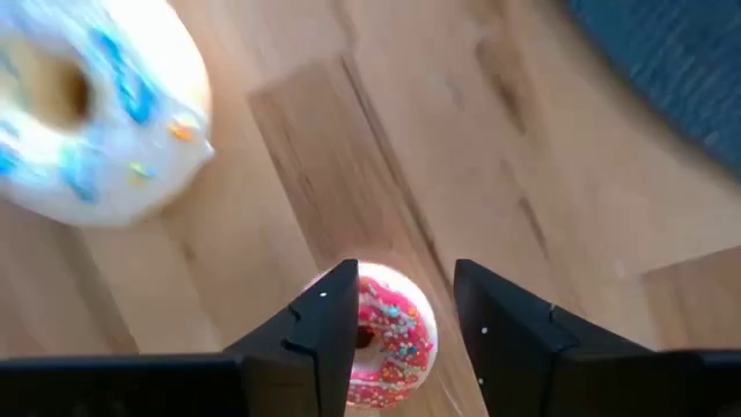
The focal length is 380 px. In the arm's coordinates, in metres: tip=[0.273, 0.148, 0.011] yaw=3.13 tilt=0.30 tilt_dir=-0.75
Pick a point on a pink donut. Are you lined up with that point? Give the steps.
Pink donut: pixel (397, 328)
Going straight down, the gripper lands at: (419, 255)
Error right in the picture ≈ -0.005 m
Error up in the picture ≈ -0.019 m
Picture right, in the arm's axes = (cos(yaw), sin(yaw)) = (cos(3.13), sin(3.13)) = (-1.000, 0.012)
Picture up, in the arm's axes = (-sin(yaw), cos(yaw)) = (-0.012, -1.000)
Move = error right · picture right + error up · picture up = -0.005 · (-1.000, 0.012) + (-0.019) · (-0.012, -1.000) = (0.005, 0.019) m
Target = tip + move = (0.273, 0.148) + (0.005, 0.019) = (0.278, 0.167) m
Distance to move = √(0.005² + 0.019²) = 0.01965 m
Lined up (within 0.02 m)? 0.01965 < 0.02, so yes
